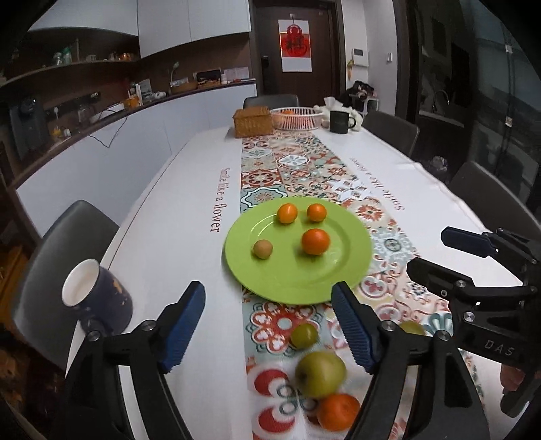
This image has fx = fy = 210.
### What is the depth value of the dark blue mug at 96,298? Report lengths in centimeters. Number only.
17.1

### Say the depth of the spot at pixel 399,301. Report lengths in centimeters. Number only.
22.3

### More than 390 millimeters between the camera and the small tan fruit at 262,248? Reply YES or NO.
NO

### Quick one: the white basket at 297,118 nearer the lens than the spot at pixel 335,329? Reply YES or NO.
NO

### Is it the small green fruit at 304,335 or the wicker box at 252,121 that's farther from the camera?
wicker box

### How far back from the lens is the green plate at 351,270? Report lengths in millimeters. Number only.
253

